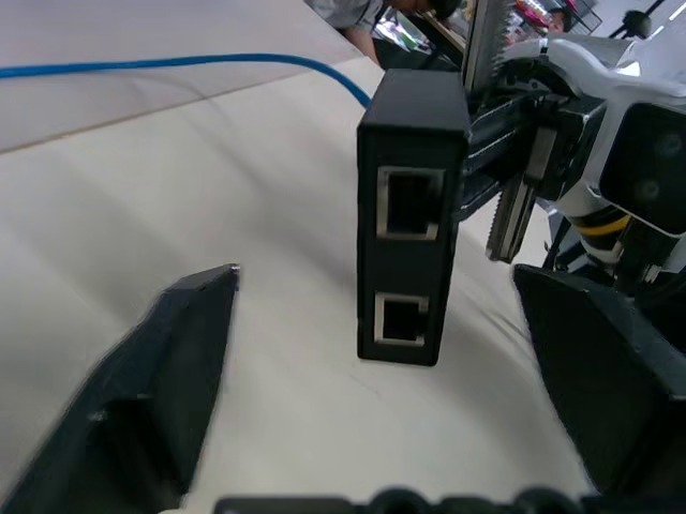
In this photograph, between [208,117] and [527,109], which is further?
[208,117]

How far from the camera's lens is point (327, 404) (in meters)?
0.21

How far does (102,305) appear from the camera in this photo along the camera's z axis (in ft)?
0.59

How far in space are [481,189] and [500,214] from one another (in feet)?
0.12

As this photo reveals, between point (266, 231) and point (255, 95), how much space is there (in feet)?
0.57

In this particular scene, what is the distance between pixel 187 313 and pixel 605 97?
160mm

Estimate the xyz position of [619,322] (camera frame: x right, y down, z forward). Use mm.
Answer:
(46, 11, 70)

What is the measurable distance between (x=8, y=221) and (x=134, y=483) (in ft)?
0.56

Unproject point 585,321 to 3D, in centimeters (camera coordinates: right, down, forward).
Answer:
(4.4, 1.2, 7.6)

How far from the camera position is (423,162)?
0.253ft

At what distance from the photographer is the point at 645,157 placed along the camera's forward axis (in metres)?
0.14

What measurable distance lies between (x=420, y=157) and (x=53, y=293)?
0.17m

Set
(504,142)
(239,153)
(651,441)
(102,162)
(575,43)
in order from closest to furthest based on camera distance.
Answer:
(651,441) → (504,142) → (575,43) → (102,162) → (239,153)

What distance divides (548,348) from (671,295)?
0.20 meters

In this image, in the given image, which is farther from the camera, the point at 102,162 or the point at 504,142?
the point at 102,162

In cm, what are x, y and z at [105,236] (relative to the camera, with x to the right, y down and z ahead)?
(-11.5, -1.1, 20.3)

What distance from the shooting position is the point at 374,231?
85 millimetres

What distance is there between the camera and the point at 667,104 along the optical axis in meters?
0.14

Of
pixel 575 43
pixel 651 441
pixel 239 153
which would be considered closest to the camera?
pixel 651 441

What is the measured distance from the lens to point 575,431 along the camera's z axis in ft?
0.25

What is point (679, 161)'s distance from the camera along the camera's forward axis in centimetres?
13.9

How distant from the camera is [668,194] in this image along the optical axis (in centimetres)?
14.3

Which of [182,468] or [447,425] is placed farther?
[447,425]
